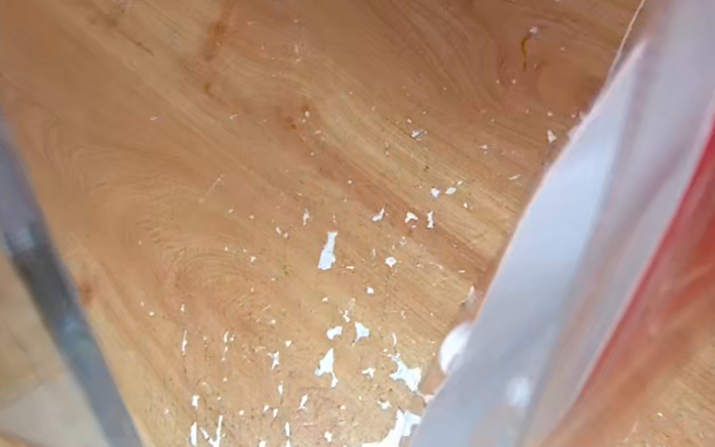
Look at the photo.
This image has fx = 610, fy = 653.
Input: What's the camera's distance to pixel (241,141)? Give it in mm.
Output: 380
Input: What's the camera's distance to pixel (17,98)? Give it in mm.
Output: 505
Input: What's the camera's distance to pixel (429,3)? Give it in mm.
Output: 337
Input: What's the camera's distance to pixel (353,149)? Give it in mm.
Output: 338
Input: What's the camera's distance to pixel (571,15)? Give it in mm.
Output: 291
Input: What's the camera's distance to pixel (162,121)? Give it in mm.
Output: 420
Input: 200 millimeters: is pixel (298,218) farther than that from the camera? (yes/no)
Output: yes
